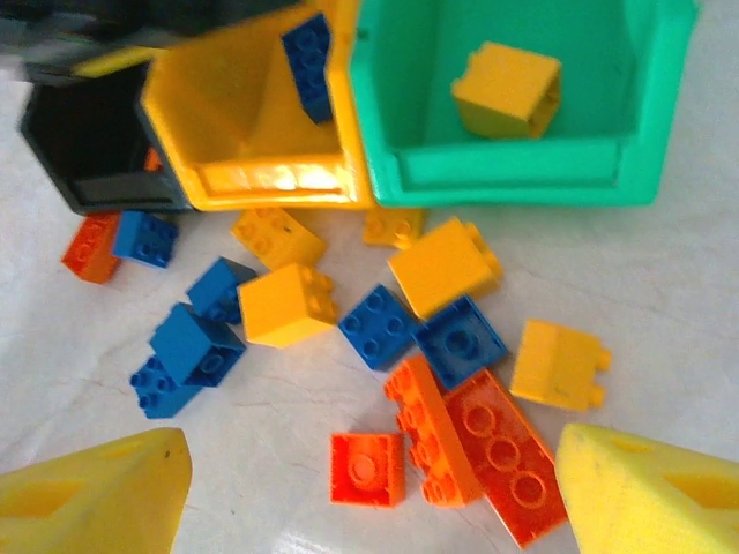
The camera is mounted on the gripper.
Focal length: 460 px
Which sits further from the lens, the black bin at (87, 150) or the green bin at (508, 185)? the black bin
In terms of distance to the camera, which is greater: point (178, 180) or the yellow brick at (506, 88)? point (178, 180)
How far from the camera would you say point (631, 99) is? about 18.4 centimeters
Estimate how far from the lens point (233, 215) is. about 30.6 centimeters
Compute the norm of the vector from the green bin at (508, 185) to the black bin at (87, 150). about 30.0 centimeters
farther from camera: point (150, 207) or point (73, 531)? point (150, 207)
